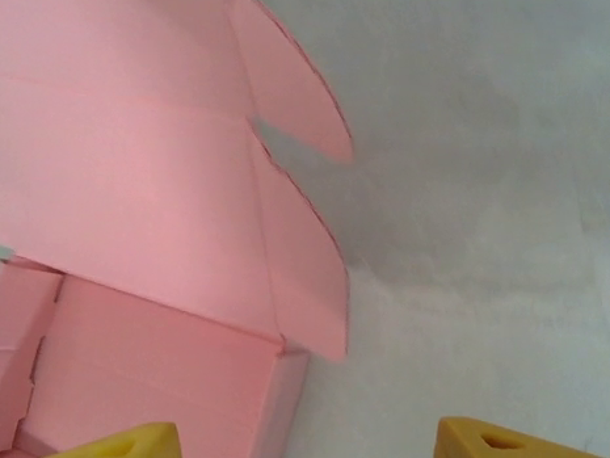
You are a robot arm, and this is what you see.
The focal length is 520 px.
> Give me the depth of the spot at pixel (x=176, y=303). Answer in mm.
226
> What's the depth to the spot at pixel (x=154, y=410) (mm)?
258
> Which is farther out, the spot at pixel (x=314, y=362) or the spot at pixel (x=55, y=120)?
spot at pixel (x=314, y=362)
